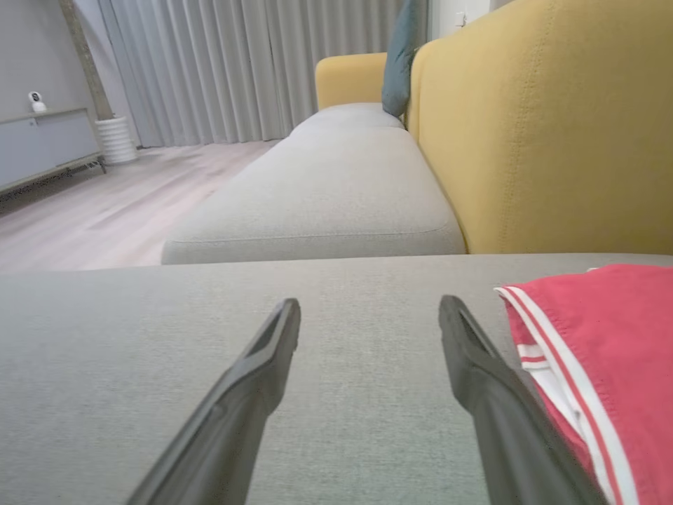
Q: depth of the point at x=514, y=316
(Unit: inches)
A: 9.0 inches
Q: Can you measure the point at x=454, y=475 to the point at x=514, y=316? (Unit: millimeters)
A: 112 millimeters
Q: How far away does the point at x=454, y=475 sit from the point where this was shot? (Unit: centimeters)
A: 17.0 centimeters
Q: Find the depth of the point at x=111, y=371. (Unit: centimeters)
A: 27.3 centimeters
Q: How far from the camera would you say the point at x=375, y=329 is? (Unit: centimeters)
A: 27.9 centimeters
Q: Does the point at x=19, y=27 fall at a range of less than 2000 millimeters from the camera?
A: No
